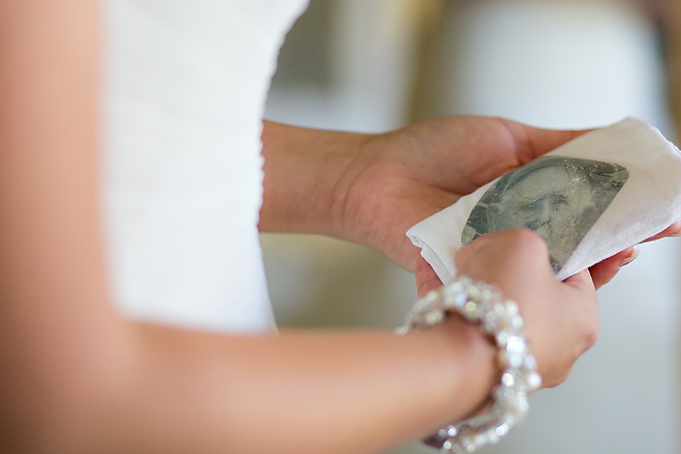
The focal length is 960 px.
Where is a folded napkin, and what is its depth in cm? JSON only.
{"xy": [578, 199], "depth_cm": 48.1}
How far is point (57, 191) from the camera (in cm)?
29.6
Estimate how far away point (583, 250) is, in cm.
46.0
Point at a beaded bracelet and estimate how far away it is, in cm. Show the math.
Pixel: (507, 360)
Edges: (467, 277), (496, 441)
Apparent span = sqrt((496 - 467)^2 + (441 - 277)^2) = 167 px
True span ≈ 6.7 cm
Distance from the camera = focal length * true span / apparent span = 960 * 6.7 / 167 = 38.5 cm
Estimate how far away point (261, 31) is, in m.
0.47
